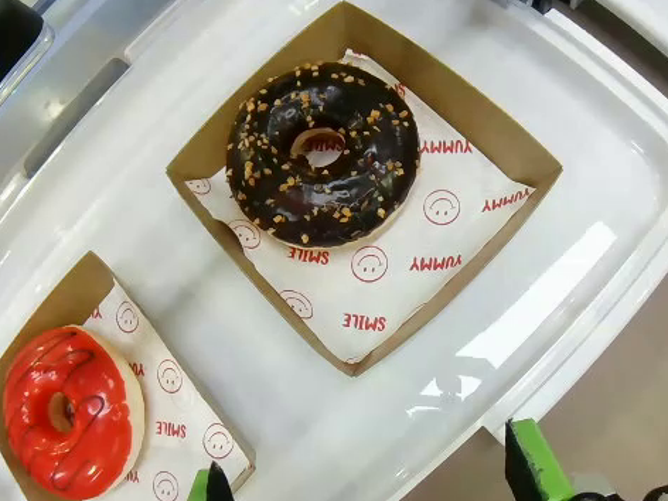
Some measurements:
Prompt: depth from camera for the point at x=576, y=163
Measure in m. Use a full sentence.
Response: The point at x=576, y=163 lies at roughly 0.231 m from the camera.

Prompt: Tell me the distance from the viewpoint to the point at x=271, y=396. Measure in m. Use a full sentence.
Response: Looking through the camera, the point at x=271, y=396 is about 0.240 m away.

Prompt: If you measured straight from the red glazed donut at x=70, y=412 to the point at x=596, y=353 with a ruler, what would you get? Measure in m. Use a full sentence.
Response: The distance separating the red glazed donut at x=70, y=412 and the point at x=596, y=353 is roughly 0.268 m.

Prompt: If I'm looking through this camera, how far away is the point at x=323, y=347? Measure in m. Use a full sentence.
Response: Relative to the camera, the point at x=323, y=347 sits at a depth of 0.228 m.

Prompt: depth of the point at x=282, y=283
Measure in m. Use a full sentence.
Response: The picture puts the point at x=282, y=283 at a depth of 0.241 m.

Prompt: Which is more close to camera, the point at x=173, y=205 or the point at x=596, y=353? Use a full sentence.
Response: In this photo, of the point at x=173, y=205 and the point at x=596, y=353, the one closer to the camera is the point at x=596, y=353.

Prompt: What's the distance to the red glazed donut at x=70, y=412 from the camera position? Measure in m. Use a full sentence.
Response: The estimated depth of the red glazed donut at x=70, y=412 from the camera is 0.247 m.

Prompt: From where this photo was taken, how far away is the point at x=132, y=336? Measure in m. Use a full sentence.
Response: The distance between the lens and the point at x=132, y=336 is 0.262 m.

